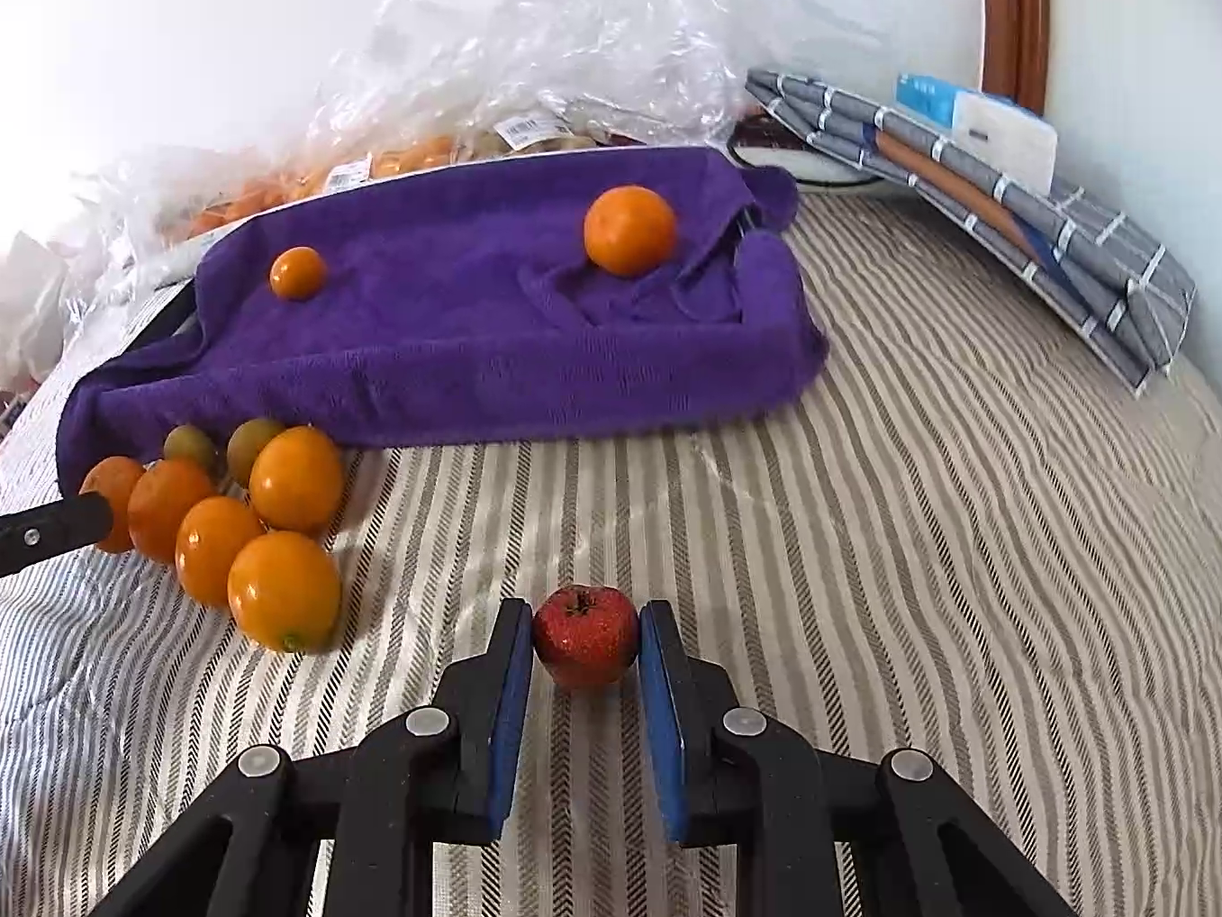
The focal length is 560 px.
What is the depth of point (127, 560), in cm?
17.1
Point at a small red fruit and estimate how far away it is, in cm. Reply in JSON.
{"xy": [586, 628], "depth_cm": 10.9}
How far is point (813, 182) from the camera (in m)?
0.295
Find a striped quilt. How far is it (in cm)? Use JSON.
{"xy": [1027, 571], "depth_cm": 12.6}
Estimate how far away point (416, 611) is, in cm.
14.6
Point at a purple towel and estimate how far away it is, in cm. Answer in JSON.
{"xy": [462, 319], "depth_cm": 23.0}
